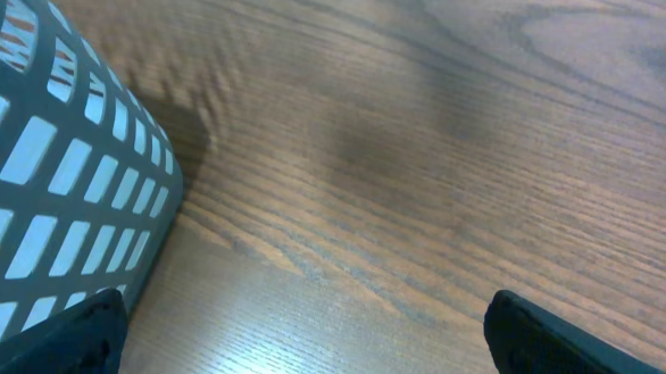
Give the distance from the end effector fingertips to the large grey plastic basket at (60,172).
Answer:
0.119 meters
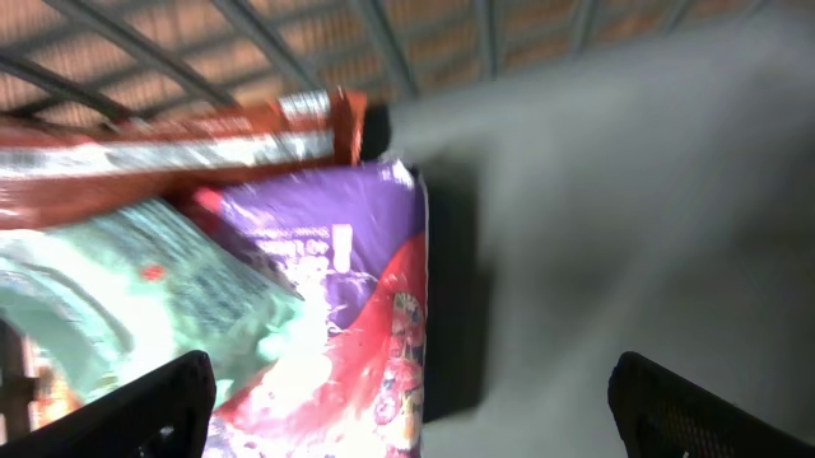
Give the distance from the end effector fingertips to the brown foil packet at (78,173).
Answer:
0.132 meters
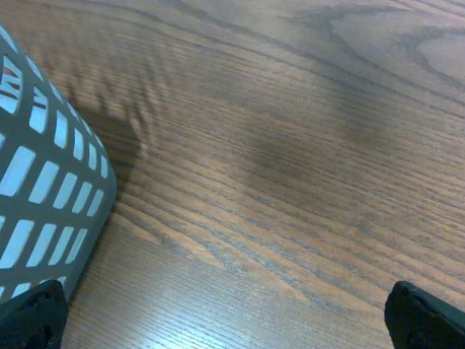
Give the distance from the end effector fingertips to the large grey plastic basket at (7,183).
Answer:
0.119 meters
